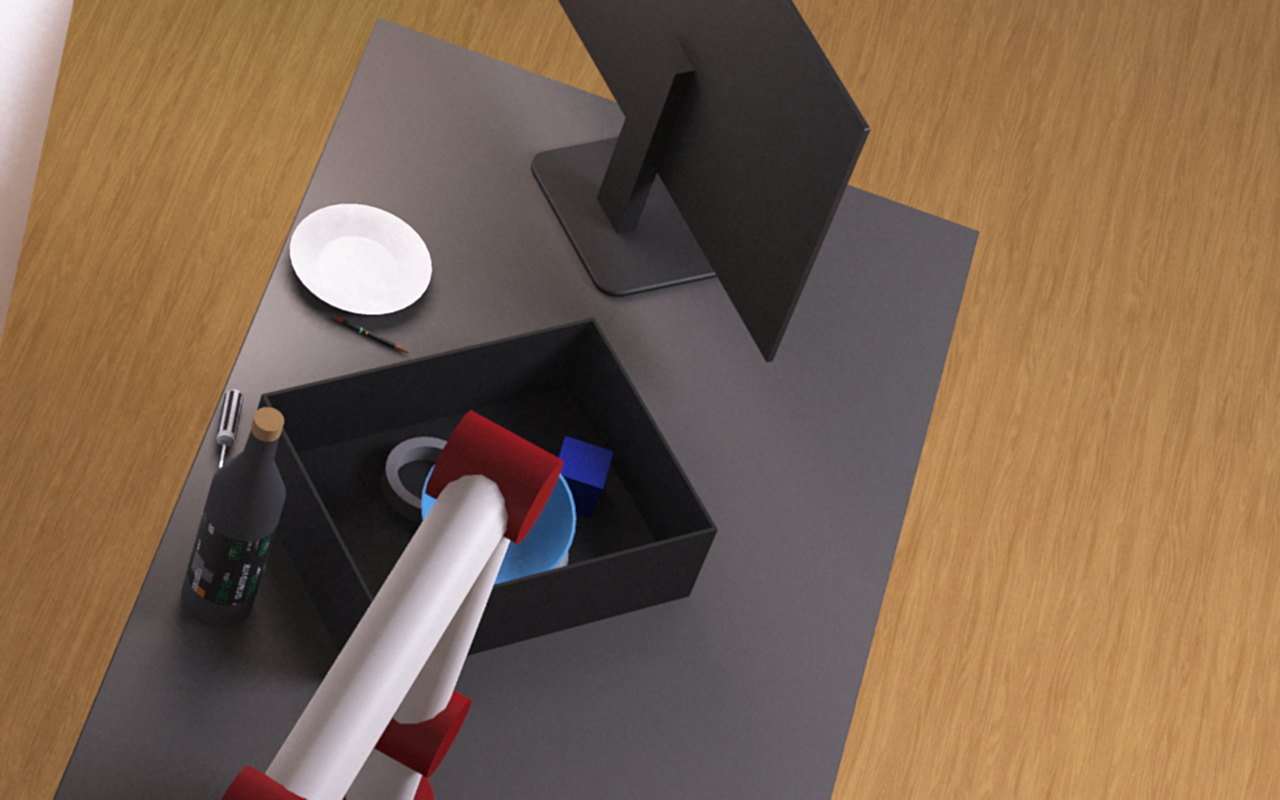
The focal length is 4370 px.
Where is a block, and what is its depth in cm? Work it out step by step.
Position in the image: (584, 473)
Edge pixels: (572, 497), (589, 444)
Size in pixels = √((589 - 572)² + (497 - 444)²) = 56 px
Actual size ≈ 6.2 cm
Distance = focal length × actual size / size in pixels = 4370 × 6.2 / 56 = 483.8 cm
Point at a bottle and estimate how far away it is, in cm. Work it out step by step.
Position in the image: (236, 529)
Edge pixels: (205, 506), (276, 527)
Size in pixels = √((276 - 205)² + (527 - 506)²) = 74 px
Actual size ≈ 7.4 cm
Distance = focal length × actual size / size in pixels = 4370 × 7.4 / 74 = 437.0 cm
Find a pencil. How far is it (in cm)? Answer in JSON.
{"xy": [368, 334], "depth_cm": 481.2}
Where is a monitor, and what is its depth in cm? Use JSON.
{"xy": [707, 153], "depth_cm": 481.8}
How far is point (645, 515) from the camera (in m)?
4.74
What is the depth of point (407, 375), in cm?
466.6
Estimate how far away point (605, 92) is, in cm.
648.8
